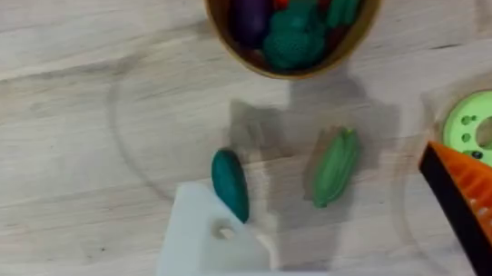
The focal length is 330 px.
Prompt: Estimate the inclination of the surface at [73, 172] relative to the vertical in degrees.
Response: 90

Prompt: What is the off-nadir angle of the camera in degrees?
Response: 5

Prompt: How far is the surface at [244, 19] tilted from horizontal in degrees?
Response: 19

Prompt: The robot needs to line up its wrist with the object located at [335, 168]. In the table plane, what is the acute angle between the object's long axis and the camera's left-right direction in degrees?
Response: 62

